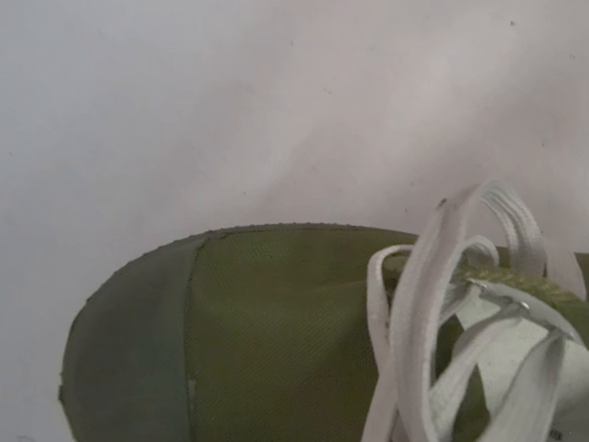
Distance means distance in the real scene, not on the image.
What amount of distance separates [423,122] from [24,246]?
23.3 centimetres

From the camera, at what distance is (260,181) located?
0.245 metres

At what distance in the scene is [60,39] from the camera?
31.0 centimetres

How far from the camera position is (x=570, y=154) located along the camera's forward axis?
189mm

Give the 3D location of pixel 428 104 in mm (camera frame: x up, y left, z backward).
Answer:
(62, -76, -221)

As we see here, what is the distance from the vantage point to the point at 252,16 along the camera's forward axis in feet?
0.879

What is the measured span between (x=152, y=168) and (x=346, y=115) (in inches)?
4.53

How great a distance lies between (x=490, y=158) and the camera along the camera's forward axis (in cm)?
20.3

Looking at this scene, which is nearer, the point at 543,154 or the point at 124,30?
the point at 543,154

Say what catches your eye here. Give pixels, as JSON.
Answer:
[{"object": "darker toe cap", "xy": [127, 364]}, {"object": "olive-green canvas shoe", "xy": [278, 376]}]

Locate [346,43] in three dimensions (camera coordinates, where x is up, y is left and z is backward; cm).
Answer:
(10.0, -3.2, -24.4)

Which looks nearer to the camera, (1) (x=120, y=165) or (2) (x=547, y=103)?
(2) (x=547, y=103)

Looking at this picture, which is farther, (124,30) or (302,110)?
(124,30)

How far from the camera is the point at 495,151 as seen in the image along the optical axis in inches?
7.99

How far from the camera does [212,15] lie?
277mm

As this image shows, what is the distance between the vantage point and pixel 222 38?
0.271 metres

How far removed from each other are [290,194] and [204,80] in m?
0.089
